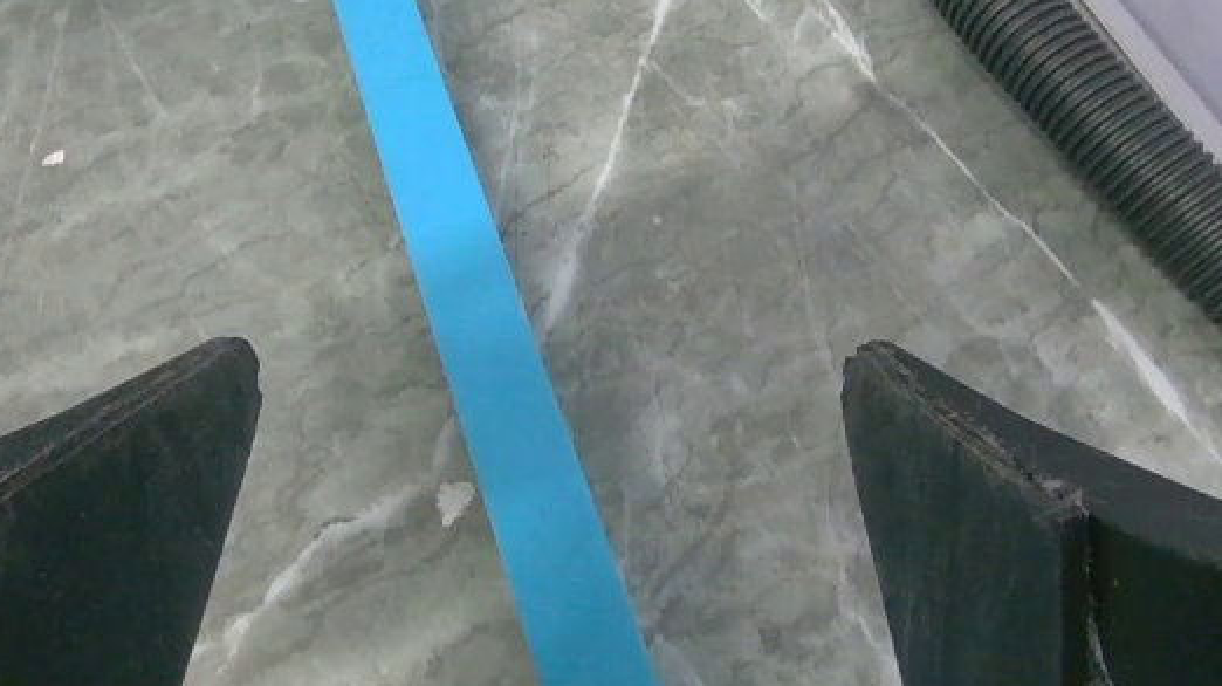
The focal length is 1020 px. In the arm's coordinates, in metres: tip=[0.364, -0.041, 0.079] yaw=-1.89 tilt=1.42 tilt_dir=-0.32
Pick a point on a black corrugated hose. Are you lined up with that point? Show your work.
Black corrugated hose: pixel (1078, 78)
Going straight down, the gripper lands at: (560, 491)
Error right in the image ≈ 0.125 m
Error up in the image ≈ 0.100 m
Image right, in the arm's axes = (cos(yaw), sin(yaw)) = (cos(-1.89), sin(-1.89)) = (-0.314, -0.949)
Image up, in the arm's axes = (-sin(yaw), cos(yaw)) = (0.949, -0.314)
Move = error right × image right + error up × image up = 0.125 × (-0.314, -0.949) + 0.100 × (0.949, -0.314) = (0.056, -0.150) m
Target = tip + move = (0.364, -0.041) + (0.056, -0.150) = (0.420, -0.191) m
Distance to move = √(0.056² + (-0.150)²) = 0.160 m
Lined up (within 0.02 m)? 0.160 ≥ 0.02, so no
